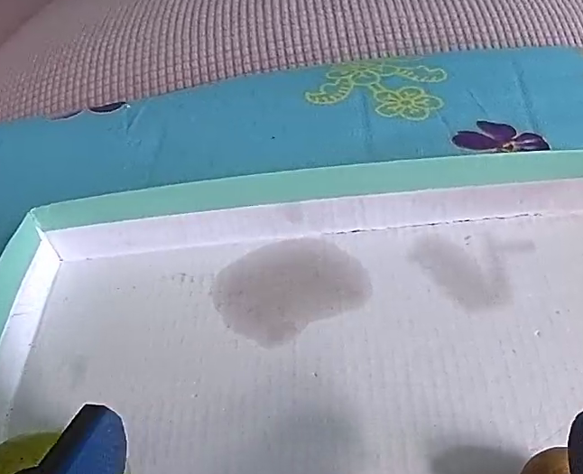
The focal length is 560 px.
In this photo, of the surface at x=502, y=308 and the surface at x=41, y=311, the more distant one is the surface at x=41, y=311.
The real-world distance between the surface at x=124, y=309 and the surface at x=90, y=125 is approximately 0.161 m.
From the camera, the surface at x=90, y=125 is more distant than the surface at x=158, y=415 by 0.149 m.
